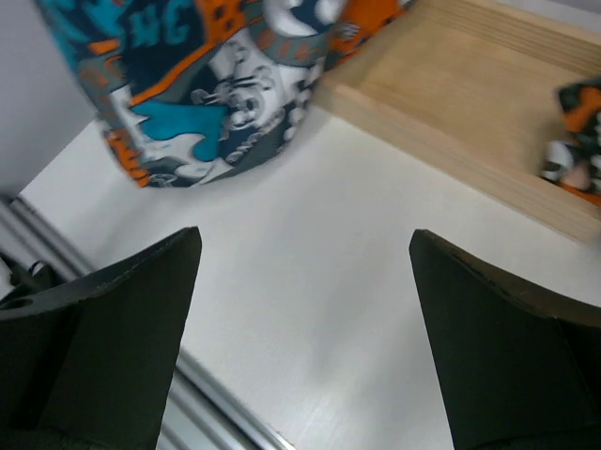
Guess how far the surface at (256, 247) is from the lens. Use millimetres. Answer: 481 mm
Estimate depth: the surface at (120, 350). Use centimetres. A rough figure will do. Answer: 9 cm
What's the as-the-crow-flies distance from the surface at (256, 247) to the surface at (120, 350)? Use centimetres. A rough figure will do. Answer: 39 cm
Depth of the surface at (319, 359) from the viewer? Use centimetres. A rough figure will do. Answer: 40 cm
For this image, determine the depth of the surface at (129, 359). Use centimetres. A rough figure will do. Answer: 9 cm
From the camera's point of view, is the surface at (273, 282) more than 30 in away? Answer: nope
